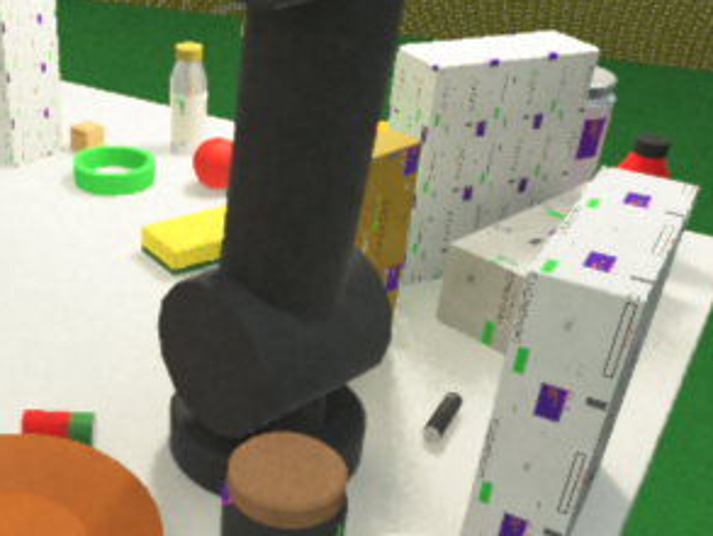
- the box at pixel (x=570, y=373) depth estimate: 47.5 cm.
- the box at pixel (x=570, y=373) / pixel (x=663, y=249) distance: 7.9 cm.
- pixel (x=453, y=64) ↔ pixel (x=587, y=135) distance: 23.9 cm.
